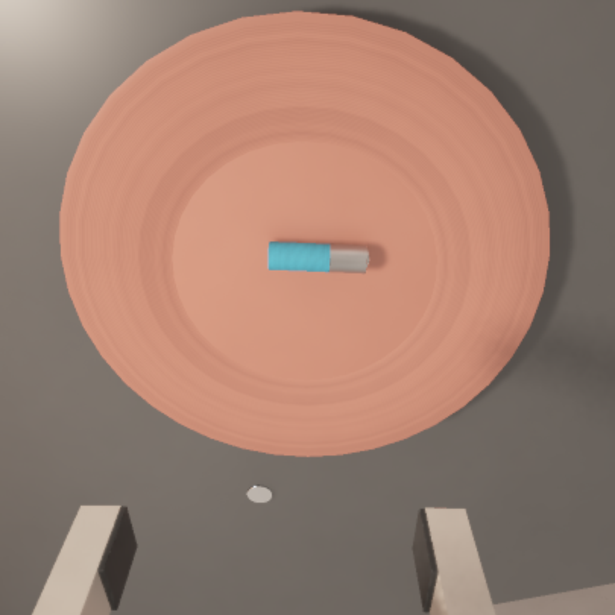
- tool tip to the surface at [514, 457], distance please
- about 11.0 inches
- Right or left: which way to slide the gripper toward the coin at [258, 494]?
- left
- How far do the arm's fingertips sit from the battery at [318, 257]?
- about 6.3 inches
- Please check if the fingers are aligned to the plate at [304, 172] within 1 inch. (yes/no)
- no
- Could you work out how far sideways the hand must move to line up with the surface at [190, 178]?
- 1.9 inches left
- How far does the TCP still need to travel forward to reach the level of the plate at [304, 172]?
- about 6.7 inches
